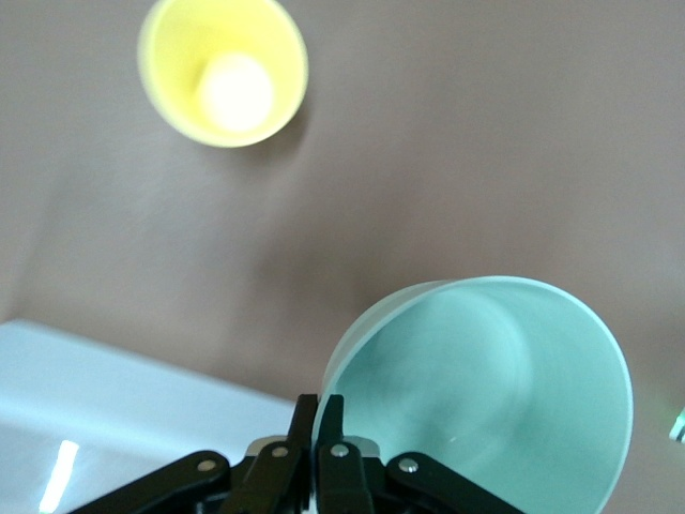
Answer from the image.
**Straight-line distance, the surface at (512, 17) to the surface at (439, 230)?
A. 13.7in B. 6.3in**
B

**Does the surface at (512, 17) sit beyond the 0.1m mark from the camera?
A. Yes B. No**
A

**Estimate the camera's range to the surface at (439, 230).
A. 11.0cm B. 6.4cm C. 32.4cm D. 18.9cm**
C

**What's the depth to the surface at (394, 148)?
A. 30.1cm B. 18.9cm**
A

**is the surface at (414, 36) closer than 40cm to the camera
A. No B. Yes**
B

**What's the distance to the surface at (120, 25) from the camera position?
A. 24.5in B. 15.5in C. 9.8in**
C

